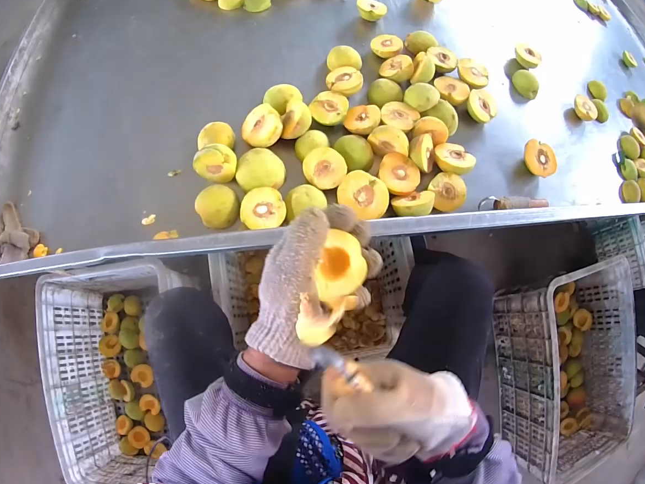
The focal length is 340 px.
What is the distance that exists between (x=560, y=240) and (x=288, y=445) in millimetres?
1046

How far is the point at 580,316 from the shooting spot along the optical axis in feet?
2.570

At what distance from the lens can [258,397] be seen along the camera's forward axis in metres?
0.250

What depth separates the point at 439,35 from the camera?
571mm

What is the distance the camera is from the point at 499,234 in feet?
2.983

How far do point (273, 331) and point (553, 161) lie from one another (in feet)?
1.786

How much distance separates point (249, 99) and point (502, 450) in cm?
58.7

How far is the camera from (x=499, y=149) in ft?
1.720

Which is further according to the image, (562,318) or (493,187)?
(562,318)

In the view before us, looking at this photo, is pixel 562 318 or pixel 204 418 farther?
pixel 562 318

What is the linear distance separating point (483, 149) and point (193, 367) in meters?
0.554

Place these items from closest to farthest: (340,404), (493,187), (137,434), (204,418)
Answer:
(340,404) < (204,418) < (493,187) < (137,434)

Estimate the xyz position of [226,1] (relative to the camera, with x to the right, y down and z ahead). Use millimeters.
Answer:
(-182, -520, 565)

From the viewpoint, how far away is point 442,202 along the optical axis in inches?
18.34

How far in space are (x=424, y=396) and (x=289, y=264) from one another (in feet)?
0.470

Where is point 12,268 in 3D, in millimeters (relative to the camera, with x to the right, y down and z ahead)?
(-518, 39, 390)

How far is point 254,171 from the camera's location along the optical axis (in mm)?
450

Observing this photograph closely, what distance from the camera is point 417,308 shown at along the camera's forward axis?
0.474 metres

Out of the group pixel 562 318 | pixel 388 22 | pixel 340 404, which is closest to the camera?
pixel 340 404

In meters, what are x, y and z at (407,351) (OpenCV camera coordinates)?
(0.121, 0.150, 0.443)

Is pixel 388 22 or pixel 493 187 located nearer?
pixel 493 187

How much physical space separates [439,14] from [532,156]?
0.378m

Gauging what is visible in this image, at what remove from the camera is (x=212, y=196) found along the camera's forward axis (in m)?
0.454
